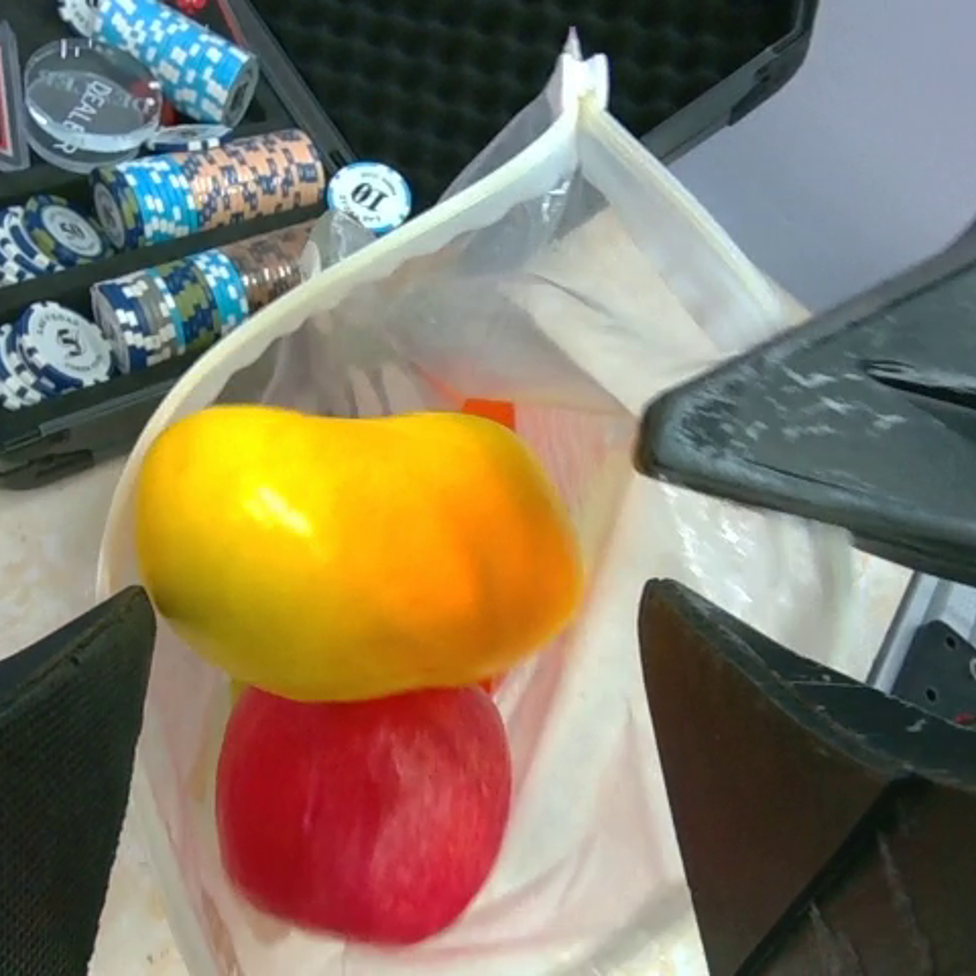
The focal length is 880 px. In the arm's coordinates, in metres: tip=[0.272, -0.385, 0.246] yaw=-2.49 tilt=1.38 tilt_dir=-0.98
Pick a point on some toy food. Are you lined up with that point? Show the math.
Toy food: pixel (360, 547)
Where the gripper would land if lowered straight down: (401, 604)
Gap right in the picture ~ -0.009 m
Gap up in the picture ~ 0.008 m
Picture right, in the arm's axes = (cos(yaw), sin(yaw)) = (cos(-2.49), sin(-2.49)) = (-0.795, -0.606)
Picture up, in the arm's axes = (-sin(yaw), cos(yaw)) = (0.606, -0.795)
Move = gap right * picture right + gap up * picture up = -0.009 * (-0.795, -0.606) + 0.008 * (0.606, -0.795) = (0.012, -0.001) m
Target = tip + move = (0.272, -0.385) + (0.012, -0.001) = (0.284, -0.386) m
Length of the move = sqrt(0.012**2 + (-0.001)**2) = 0.012 m
Lined up (within 0.02 m)? 0.012 < 0.02, so yes
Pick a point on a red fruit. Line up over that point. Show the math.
Red fruit: pixel (360, 783)
Where the gripper would land if lowered straight down: (401, 604)
Gap right in the picture ~ 0.002 m
Gap up in the picture ~ -0.023 m
Picture right, in the arm's axes = (cos(yaw), sin(yaw)) = (cos(-2.49), sin(-2.49)) = (-0.795, -0.606)
Picture up, in the arm's axes = (-sin(yaw), cos(yaw)) = (0.606, -0.795)
Move = gap right * picture right + gap up * picture up = 0.002 * (-0.795, -0.606) + (-0.023) * (0.606, -0.795) = (-0.016, 0.017) m
Target = tip + move = (0.272, -0.385) + (-0.016, 0.017) = (0.256, -0.368) m
Length of the move = sqrt((-0.016)**2 + 0.017**2) = 0.023 m
Lined up already (within 0.02 m)? 0.023 >= 0.02, so no
